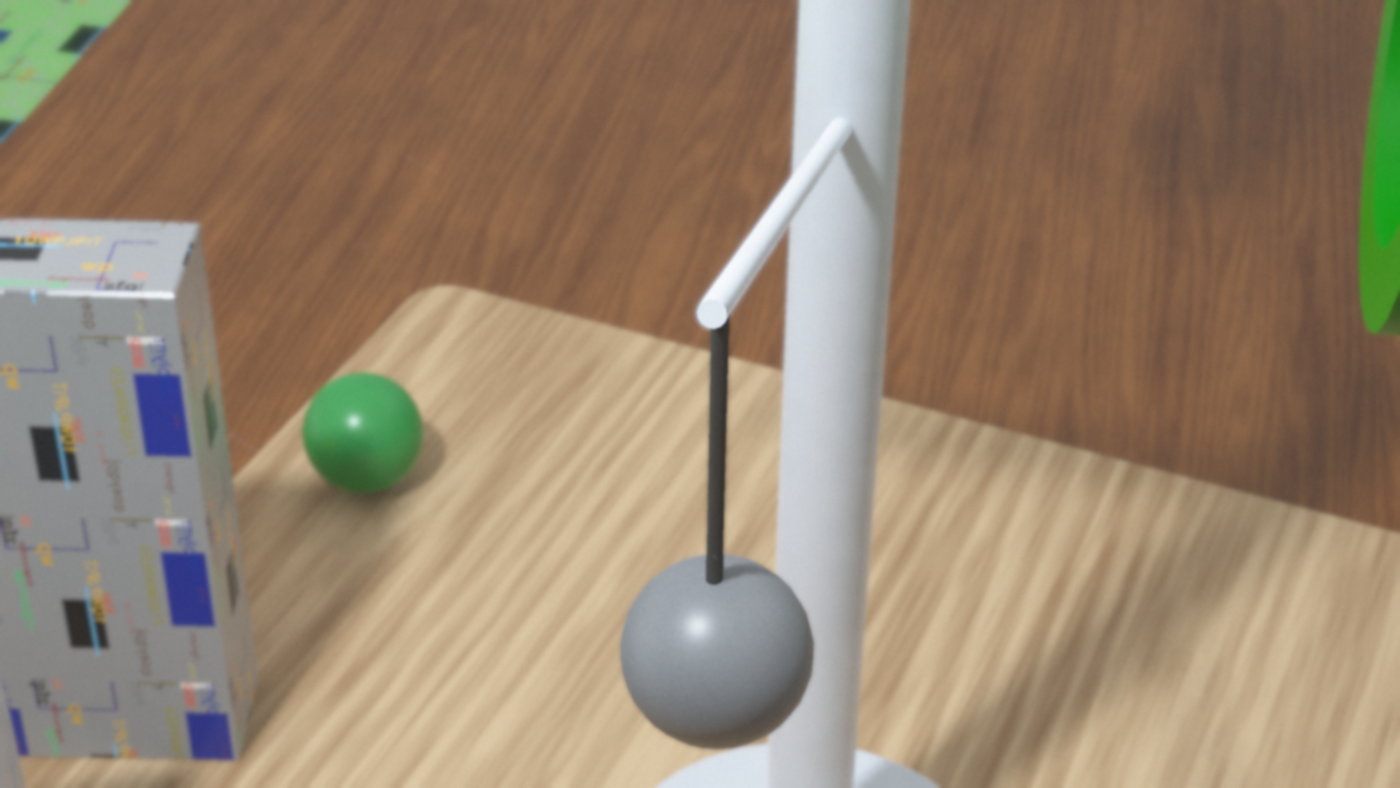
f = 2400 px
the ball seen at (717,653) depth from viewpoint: 17.0 inches
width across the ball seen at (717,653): 1.4 inches
